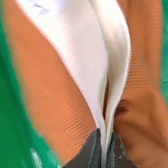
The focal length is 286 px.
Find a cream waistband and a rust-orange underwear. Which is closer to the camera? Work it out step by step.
Cream waistband: pixel (94, 51), depth ≈ 14.3 cm
Rust-orange underwear: pixel (141, 51), depth ≈ 17.3 cm
Comparison: 14.3 < 17.3
Answer: cream waistband
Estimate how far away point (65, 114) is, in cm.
16.4
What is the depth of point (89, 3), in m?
0.15
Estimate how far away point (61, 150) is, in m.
0.17
